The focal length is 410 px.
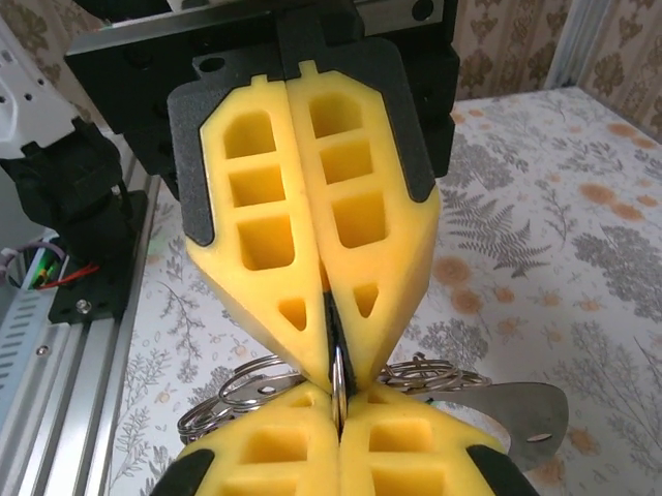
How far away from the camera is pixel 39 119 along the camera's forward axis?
1.080 ft

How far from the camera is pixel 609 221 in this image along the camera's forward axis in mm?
461

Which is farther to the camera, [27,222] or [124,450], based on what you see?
[27,222]

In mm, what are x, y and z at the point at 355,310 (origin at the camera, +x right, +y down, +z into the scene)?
(4, 11, 74)

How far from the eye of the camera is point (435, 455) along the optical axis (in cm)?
6.2

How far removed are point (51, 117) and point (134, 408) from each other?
254 millimetres

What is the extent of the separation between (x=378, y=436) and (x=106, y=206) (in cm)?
41.7

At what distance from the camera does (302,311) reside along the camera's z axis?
0.077m

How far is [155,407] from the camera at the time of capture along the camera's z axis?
330 mm

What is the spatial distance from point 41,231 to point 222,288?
541 mm

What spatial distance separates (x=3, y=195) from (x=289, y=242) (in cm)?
64.9

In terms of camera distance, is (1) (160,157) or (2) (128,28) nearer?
(2) (128,28)

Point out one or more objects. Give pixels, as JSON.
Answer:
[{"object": "keyring", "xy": [336, 384]}]

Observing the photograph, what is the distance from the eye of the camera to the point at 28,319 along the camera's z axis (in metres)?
0.399

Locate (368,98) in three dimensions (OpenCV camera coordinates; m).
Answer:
(0.007, -0.032, 0.086)

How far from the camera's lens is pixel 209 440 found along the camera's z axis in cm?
6.7

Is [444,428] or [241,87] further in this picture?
[241,87]

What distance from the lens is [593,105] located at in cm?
65.7
